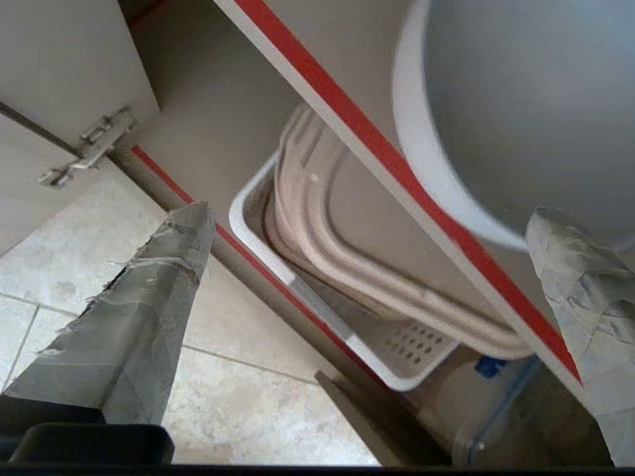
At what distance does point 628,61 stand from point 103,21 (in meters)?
0.308

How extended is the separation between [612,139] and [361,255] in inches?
6.23

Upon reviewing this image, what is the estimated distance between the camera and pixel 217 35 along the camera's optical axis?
0.573 metres

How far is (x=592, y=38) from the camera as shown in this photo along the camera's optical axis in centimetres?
15.9

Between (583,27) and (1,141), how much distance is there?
0.358m

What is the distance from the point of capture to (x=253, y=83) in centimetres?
58.2

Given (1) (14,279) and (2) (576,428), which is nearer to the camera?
(2) (576,428)

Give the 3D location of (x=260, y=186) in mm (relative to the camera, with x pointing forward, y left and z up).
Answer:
(386, 50, 46)

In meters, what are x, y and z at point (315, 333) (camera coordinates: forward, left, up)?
(0.593, 0.003, -0.132)

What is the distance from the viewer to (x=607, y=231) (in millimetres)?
144

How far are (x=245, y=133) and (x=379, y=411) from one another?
1.341ft

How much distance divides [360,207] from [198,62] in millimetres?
398

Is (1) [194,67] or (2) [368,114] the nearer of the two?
(2) [368,114]

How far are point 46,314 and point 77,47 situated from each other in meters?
0.426

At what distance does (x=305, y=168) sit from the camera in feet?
0.919

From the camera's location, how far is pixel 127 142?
1.787 feet

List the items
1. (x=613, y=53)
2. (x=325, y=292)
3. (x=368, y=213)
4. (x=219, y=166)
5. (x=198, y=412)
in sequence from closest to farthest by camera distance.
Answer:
(x=613, y=53) → (x=368, y=213) → (x=325, y=292) → (x=219, y=166) → (x=198, y=412)

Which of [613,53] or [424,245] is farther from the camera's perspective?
[424,245]

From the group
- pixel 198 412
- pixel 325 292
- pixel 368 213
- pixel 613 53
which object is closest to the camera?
pixel 613 53

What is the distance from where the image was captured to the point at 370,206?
0.282 metres

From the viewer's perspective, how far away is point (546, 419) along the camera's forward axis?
445mm

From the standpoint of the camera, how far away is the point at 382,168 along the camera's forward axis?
0.186 metres

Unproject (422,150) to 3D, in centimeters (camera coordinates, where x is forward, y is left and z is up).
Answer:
(13.4, -3.3, 2.8)
